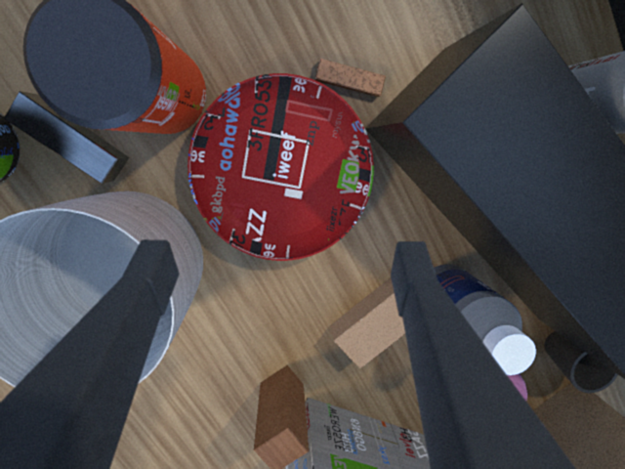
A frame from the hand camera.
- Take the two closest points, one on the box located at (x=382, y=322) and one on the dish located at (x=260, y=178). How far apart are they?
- around 2.6 inches
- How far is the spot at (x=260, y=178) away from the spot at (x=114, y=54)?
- around 5.9 inches
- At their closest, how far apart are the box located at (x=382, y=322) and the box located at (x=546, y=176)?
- around 2.9 inches
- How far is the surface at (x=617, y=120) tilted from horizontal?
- around 90 deg
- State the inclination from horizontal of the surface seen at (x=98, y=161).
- around 0 deg
